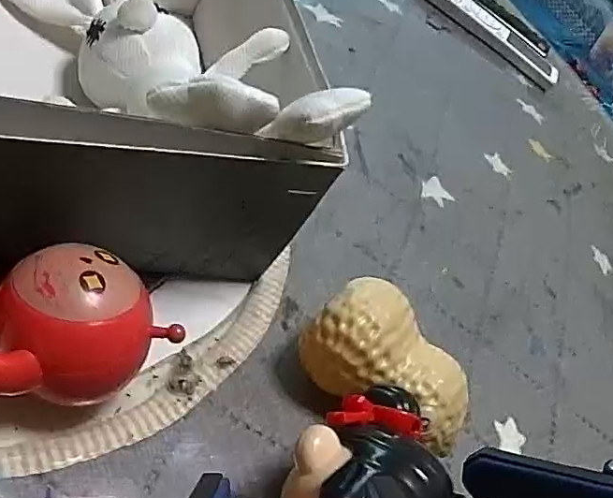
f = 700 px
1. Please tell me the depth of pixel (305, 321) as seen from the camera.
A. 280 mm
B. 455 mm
A. 280 mm
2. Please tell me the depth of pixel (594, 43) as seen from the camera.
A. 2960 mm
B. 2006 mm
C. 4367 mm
B. 2006 mm
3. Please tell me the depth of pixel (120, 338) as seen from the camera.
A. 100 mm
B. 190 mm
B. 190 mm
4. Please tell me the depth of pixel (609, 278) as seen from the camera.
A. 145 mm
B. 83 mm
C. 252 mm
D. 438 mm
D. 438 mm
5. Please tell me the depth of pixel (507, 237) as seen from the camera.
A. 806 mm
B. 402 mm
B. 402 mm
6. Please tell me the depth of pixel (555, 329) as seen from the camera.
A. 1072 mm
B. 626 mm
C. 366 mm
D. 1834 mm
C. 366 mm
